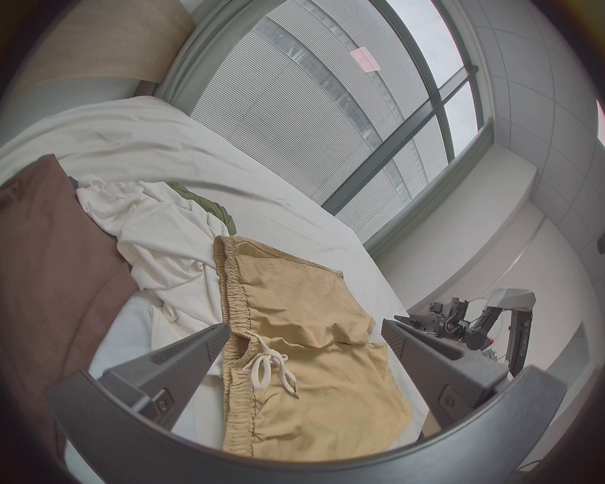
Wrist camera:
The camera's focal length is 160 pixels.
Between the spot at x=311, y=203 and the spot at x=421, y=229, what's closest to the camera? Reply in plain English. The spot at x=311, y=203 is closest.
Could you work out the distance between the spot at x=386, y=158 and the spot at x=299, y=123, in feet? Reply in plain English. They're about 2.6 ft apart.
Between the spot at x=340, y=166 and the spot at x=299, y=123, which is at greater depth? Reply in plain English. The spot at x=340, y=166, it's more distant.
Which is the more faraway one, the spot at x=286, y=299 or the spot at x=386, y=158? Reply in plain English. The spot at x=386, y=158 is farther.
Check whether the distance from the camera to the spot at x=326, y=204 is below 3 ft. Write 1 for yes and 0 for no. 0
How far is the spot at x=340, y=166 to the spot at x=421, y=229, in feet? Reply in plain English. Around 4.6 ft, point to point.
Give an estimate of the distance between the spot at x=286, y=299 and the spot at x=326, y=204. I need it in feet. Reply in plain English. Just about 4.4 ft.
